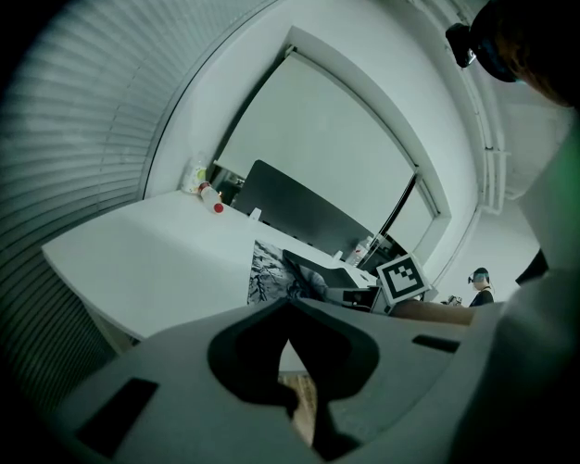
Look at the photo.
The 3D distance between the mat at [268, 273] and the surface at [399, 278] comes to 0.285 meters.
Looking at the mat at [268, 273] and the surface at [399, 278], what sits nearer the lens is the surface at [399, 278].
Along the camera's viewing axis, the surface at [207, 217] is 0.423 meters out.
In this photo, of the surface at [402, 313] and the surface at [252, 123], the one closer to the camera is the surface at [402, 313].
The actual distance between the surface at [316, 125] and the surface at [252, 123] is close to 0.353 meters.
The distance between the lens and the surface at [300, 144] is 0.705 meters.
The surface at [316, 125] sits 0.677 meters from the camera.
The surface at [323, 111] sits 0.649 meters from the camera.
